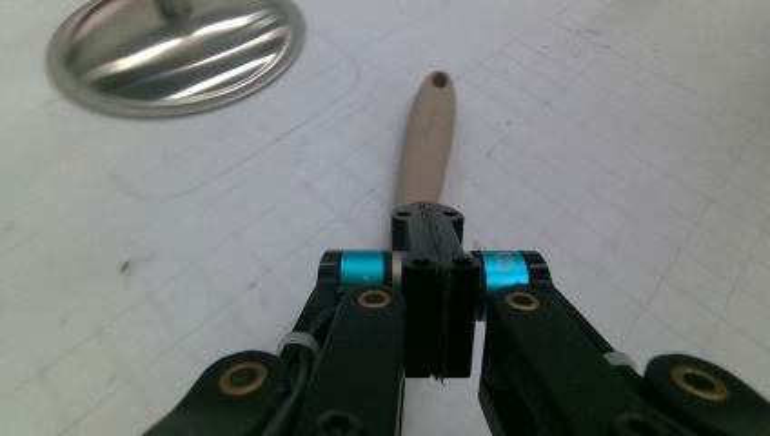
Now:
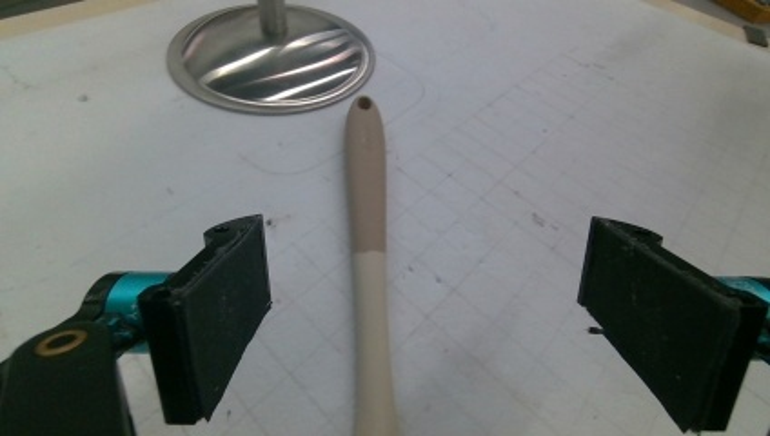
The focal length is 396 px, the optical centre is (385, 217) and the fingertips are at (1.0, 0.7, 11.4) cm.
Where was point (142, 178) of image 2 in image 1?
out of view
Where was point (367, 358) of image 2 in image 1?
out of view
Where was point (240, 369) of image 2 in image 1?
out of view
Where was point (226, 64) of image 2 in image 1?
[116, 58]
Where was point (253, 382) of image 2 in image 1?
out of view
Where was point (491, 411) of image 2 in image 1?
out of view
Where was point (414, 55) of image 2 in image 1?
[355, 31]
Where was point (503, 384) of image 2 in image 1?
out of view
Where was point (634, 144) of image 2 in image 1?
[626, 137]
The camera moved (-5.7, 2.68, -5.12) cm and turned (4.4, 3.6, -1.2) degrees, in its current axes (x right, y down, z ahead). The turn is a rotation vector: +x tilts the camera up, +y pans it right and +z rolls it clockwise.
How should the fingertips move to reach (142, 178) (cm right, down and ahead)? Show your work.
In image 1: out of view, so can't triangulate
Estimated depth ~ 21.1 cm
Right of the camera ~ -13.1 cm
Down from the camera ~ -2.1 cm
From the fingertips = (right, down, depth) - fingertips = (-13.1, -2.1, 21.1) - (1.0, 0.7, 11.4) = (-14.1, -2.8, 9.7) cm
Between the fingers? no
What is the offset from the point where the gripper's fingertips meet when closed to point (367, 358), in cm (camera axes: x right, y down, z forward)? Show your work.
In image 1: out of view, so can't triangulate
Estimated depth ~ 16.5 cm
Right of the camera = (x - centre x) * depth / focal length = (367 - 385) * 16.5 / 396 = -0.8 cm
Down from the camera = (y - centre y) * depth / focal length = (358 - 217) * 16.5 / 396 = 5.9 cm
From the fingertips = (right, down, depth) - fingertips = (-0.8, 5.9, 16.5) - (1.0, 0.7, 11.4) = (-1.8, 5.2, 5.1) cm
Between the fingers? no
